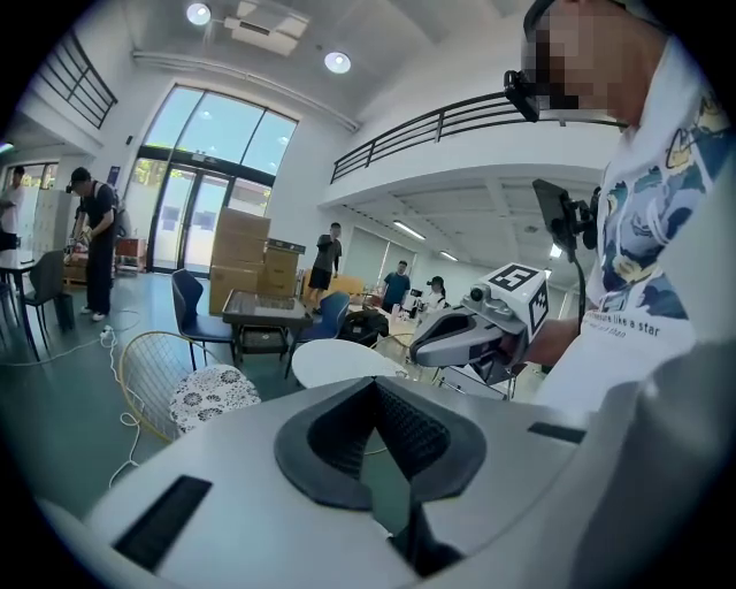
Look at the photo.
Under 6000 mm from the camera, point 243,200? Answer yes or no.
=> yes
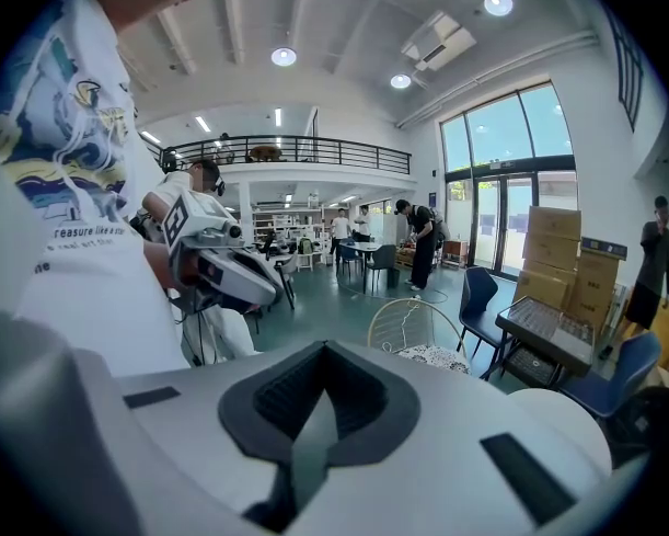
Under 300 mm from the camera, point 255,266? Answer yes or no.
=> yes
